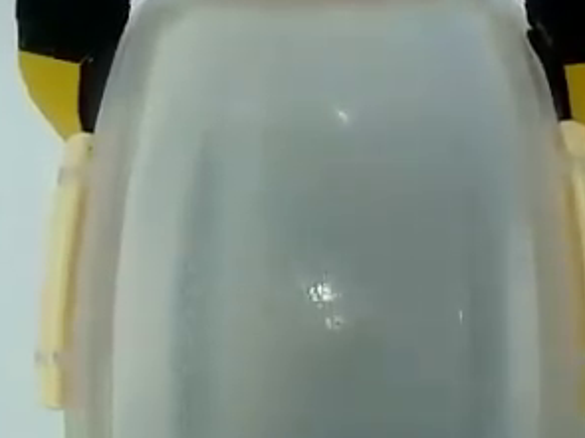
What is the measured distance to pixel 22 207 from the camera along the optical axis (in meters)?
0.177

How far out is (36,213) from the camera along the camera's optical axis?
0.572 feet

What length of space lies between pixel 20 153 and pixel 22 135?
1.1 centimetres

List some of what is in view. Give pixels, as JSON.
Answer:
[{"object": "closed container", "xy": [326, 306]}]

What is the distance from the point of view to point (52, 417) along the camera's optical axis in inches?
5.63

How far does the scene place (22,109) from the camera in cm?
20.0

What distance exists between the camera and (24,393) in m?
0.148

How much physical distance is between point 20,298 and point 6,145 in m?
0.090

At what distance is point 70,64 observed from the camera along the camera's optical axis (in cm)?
9.2

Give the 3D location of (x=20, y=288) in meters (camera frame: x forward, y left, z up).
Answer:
(0.164, 0.127, -0.026)

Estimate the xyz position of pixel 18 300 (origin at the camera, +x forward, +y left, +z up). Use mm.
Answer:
(162, 128, -31)

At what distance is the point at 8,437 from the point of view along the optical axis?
14.3 cm

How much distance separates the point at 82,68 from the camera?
9.3 centimetres
